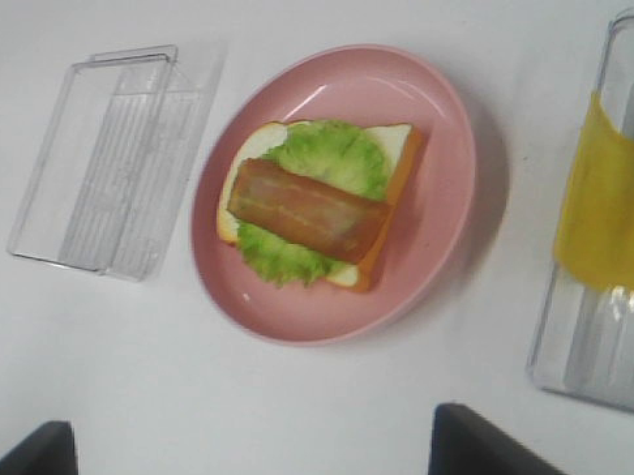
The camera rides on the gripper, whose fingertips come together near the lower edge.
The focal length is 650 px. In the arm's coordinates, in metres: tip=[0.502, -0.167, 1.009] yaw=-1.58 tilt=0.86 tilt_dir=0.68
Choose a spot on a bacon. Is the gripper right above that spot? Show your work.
Bacon: pixel (335, 222)
Spot straight below the gripper: (549, 464)
Error right in the picture ≈ -0.103 m
Error up in the picture ≈ 0.147 m
Picture right, in the arm's axes = (cos(yaw), sin(yaw)) = (cos(-1.58), sin(-1.58)) = (-0.009, -1.000)
Picture up, in the arm's axes = (-sin(yaw), cos(yaw)) = (1.000, -0.009)
Move = error right · picture right + error up · picture up = -0.103 · (-0.009, -1.000) + 0.147 · (1.000, -0.009) = (0.148, 0.102) m
Target = tip + move = (0.502, -0.167) + (0.148, 0.102) = (0.650, -0.065) m
Length of the move = √(0.148² + 0.102²) = 0.180 m
Lined up (within 0.02 m)? 0.180 ≥ 0.02, so no
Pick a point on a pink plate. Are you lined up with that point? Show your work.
Pink plate: pixel (367, 85)
Spot straight below the gripper: (549, 464)
Error right in the picture ≈ -0.089 m
Error up in the picture ≈ 0.253 m
Picture right, in the arm's axes = (cos(yaw), sin(yaw)) = (cos(-1.58), sin(-1.58)) = (-0.009, -1.000)
Picture up, in the arm's axes = (-sin(yaw), cos(yaw)) = (1.000, -0.009)
Move = error right · picture right + error up · picture up = -0.089 · (-0.009, -1.000) + 0.253 · (1.000, -0.009) = (0.254, 0.087) m
Target = tip + move = (0.502, -0.167) + (0.254, 0.087) = (0.756, -0.080) m
Length of the move = √(0.254² + 0.087²) = 0.268 m
Lined up (within 0.02 m)? 0.268 ≥ 0.02, so no
